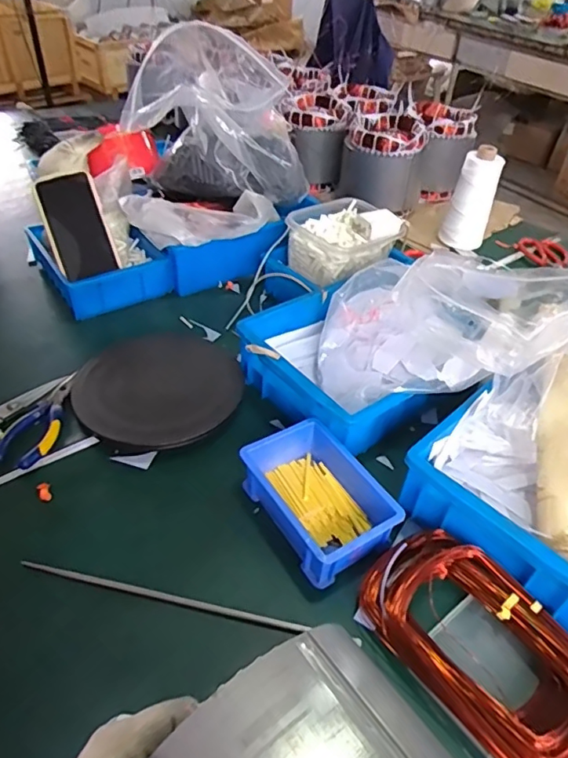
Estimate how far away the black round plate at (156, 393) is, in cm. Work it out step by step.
Edge pixels: (72, 409), (244, 375)
Actual size ≈ 21.0 cm
Apparent size = sqrt((244 - 72)^2 + (409 - 375)^2) = 175 px
Focal length ≈ 550 px
Distance = focal length * actual size / apparent size = 550 * 21.0 / 175 = 66.0 cm
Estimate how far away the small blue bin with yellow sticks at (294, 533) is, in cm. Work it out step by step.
Edge pixels: (270, 435), (363, 557)
Actual size ≈ 15.0 cm
Apparent size = sqrt((363 - 270)^2 + (557 - 435)^2) = 153 px
Distance = focal length * actual size / apparent size = 550 * 15.0 / 153 = 53.9 cm
